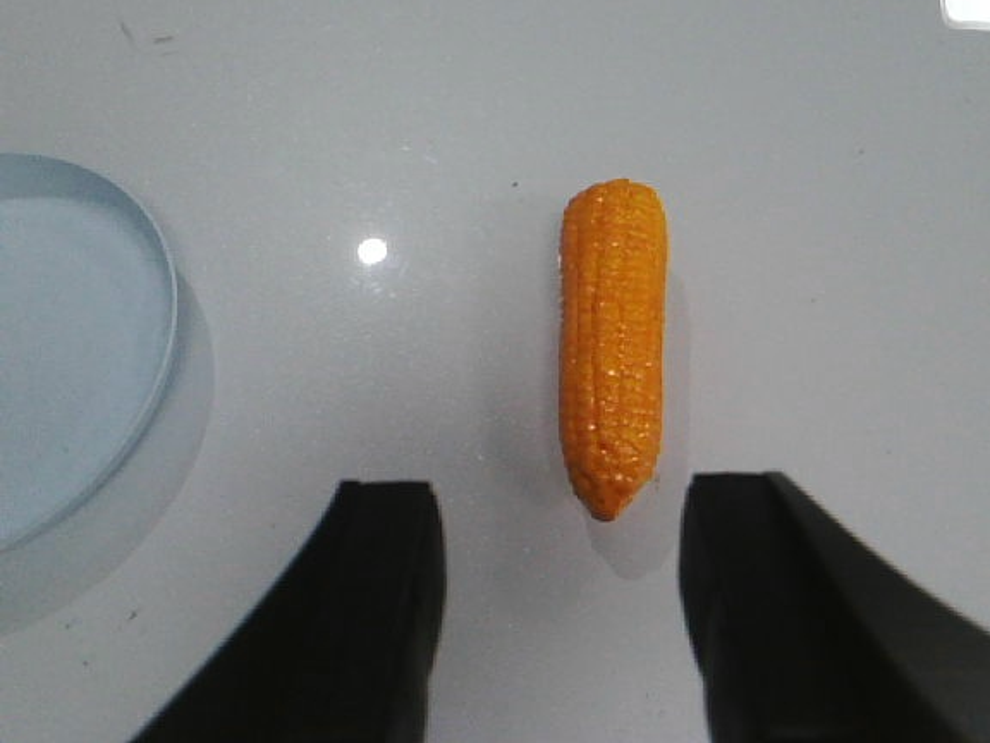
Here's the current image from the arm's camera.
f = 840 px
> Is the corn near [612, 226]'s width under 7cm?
Yes
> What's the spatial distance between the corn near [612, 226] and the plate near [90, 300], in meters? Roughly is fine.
0.23m
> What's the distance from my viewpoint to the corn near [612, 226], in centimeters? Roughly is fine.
33cm
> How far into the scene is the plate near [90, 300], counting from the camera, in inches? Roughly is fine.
14in
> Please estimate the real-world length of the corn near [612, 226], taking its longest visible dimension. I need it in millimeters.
134mm
